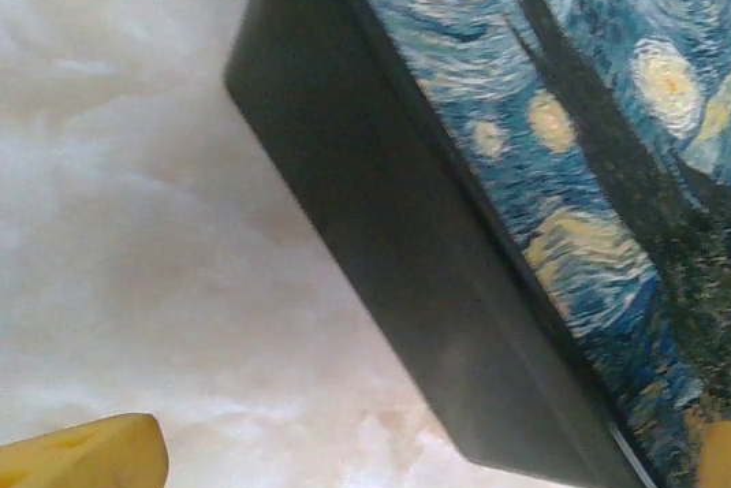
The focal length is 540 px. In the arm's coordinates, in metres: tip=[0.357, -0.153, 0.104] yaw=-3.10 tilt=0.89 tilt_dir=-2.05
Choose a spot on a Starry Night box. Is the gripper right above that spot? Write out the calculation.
Starry Night box: pixel (571, 142)
Going straight down, the gripper lands at: (280, 426)
Error right in the picture ≈ 0.041 m
Error up in the picture ≈ 0.070 m
Picture right, in the arm's axes = (cos(yaw), sin(yaw)) = (cos(-3.10), sin(-3.10)) = (-0.999, -0.042)
Picture up, in the arm's axes = (-sin(yaw), cos(yaw)) = (0.042, -0.999)
Move = error right · picture right + error up · picture up = 0.041 · (-0.999, -0.042) + 0.070 · (0.042, -0.999) = (-0.038, -0.072) m
New position = tip + move = (0.357, -0.153) + (-0.038, -0.072) = (0.319, -0.225) m
Length of the move = √((-0.038)² + (-0.072)²) = 0.081 m
Lined up (within 0.02 m)? 0.081 ≥ 0.02, so no
